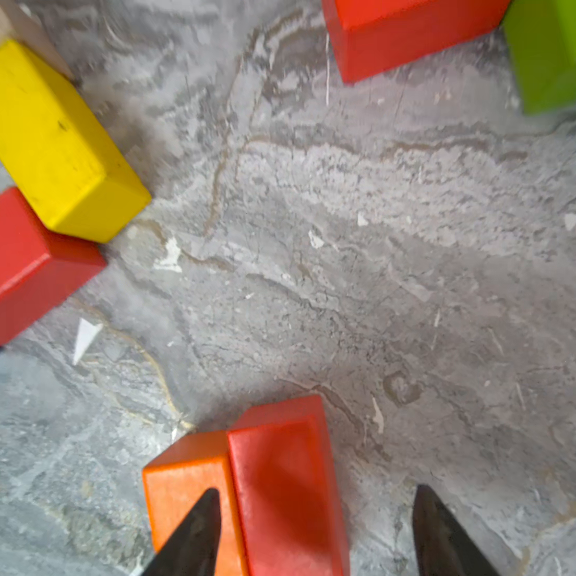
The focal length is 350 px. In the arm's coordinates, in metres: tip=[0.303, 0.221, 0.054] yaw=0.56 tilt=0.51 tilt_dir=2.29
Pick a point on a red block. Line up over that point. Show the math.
Red block: pixel (4, 268)
Spot straight below the gripper: (325, 487)
Offset right in the image ≈ -0.110 m
Offset up in the image ≈ 0.063 m
Image right, in the arm's axes = (cos(yaw), sin(yaw)) = (cos(0.56), sin(0.56)) = (0.847, 0.531)
Image up, in the arm's axes = (-sin(yaw), cos(yaw)) = (-0.531, 0.847)
Move = offset right × image right + offset up × image up = -0.110 × (0.847, 0.531) + 0.063 × (-0.531, 0.847) = (-0.127, -0.005) m
New position = tip + move = (0.303, 0.221) + (-0.127, -0.005) = (0.176, 0.216) m
Length of the move = √((-0.127)² + (-0.005)²) = 0.127 m
Lined up before moving (within 0.02 m)? 0.127 ≥ 0.02, so no
